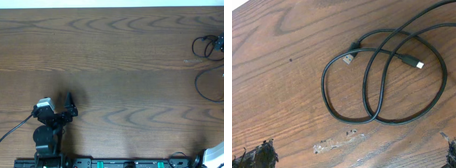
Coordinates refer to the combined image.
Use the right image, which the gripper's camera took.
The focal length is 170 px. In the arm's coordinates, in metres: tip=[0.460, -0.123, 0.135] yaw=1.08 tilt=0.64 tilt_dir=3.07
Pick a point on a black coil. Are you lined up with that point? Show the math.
Black coil: at (383, 80)
Spot straight below the gripper: (389, 137)
Gap right in the picture ≈ -0.006 m
Gap up in the picture ≈ 0.075 m
Picture right, in the arm's axes = (cos(yaw), sin(yaw)) = (cos(1.08), sin(1.08)) = (0.471, 0.882)
Picture up, in the arm's axes = (-sin(yaw), cos(yaw)) = (-0.882, 0.471)
Move = gap right × picture right + gap up × picture up = -0.006 × (0.471, 0.882) + 0.075 × (-0.882, 0.471) = (-0.069, 0.030) m
New position = tip + move = (0.460, -0.123) + (-0.069, 0.030) = (0.391, -0.093) m
Distance to move = √((-0.069)² + 0.030²) = 0.075 m
Lined up (within 0.02 m)? 0.075 ≥ 0.02, so no
